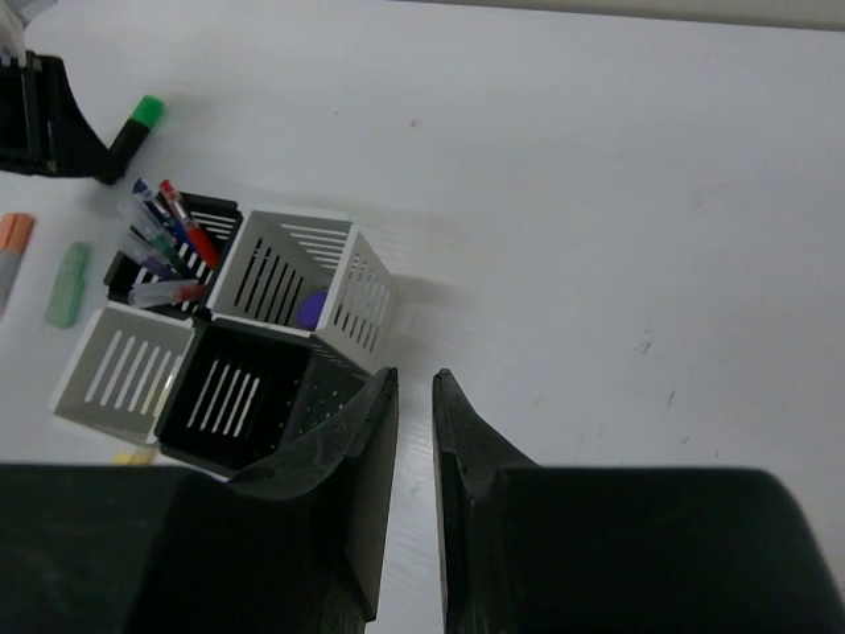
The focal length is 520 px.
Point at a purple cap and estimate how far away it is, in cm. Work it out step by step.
Position in the image: (309, 313)
Opposite edges: (304, 327), (316, 292)
Size in the image = √((316 − 304)² + (327 − 292)²) = 37 px
True size ≈ 2.3 cm
Depth = focal length × true size ÷ size in the image = 520 × 2.3 ÷ 37 = 32.3 cm
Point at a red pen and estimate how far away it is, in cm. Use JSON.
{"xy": [198, 238], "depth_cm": 36.4}
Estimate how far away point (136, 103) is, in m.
0.564
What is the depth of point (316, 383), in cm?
30.0
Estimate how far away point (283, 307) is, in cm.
39.2
